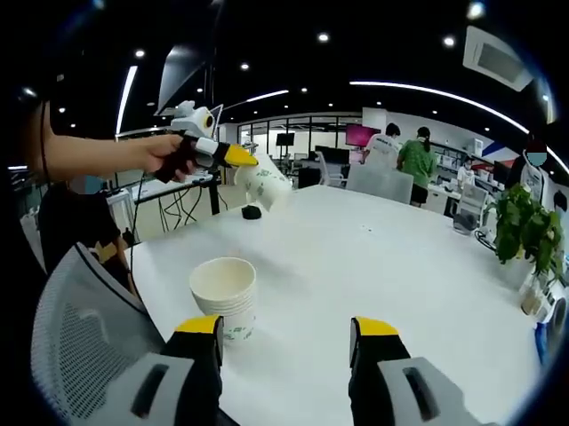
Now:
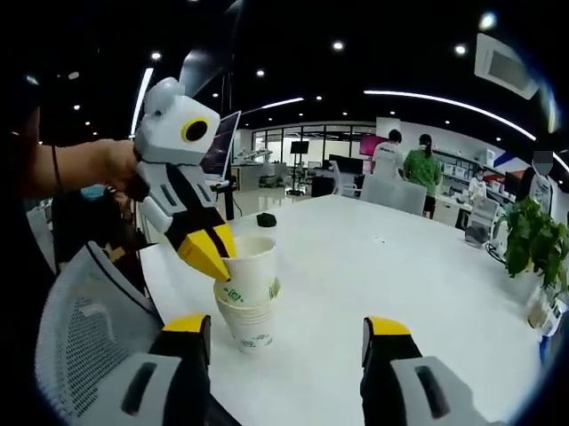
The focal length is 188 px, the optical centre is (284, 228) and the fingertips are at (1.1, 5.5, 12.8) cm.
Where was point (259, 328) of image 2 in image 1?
[234, 320]
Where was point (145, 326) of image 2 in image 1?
[136, 325]
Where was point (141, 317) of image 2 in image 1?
[132, 316]
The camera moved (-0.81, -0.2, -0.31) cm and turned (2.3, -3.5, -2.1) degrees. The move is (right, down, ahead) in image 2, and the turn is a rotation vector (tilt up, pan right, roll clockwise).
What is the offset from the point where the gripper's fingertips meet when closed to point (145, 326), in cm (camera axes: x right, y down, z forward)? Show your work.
Same point in image 1: (136, 325)
Lens distortion: too large to triangulate
Depth by eye ≈ 19.4 cm
Right of the camera ≈ -20.8 cm
Down from the camera ≈ 14.6 cm
From the fingertips = (right, down, depth) - fingertips = (-20.8, 14.6, 19.4) - (1.1, 5.5, 12.8) = (-21.9, 9.1, 6.6) cm
Between the fingers? no
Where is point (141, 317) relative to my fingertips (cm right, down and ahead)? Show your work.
Same point in image 1: (132, 316)
Lens distortion: too large to triangulate
Depth by eye ≈ 20.0 cm
Right of the camera ≈ -21.8 cm
Down from the camera ≈ 13.5 cm
From the fingertips = (right, down, depth) - fingertips = (-21.8, 13.5, 20.0) - (1.1, 5.5, 12.8) = (-22.9, 8.0, 7.2) cm
Between the fingers? no
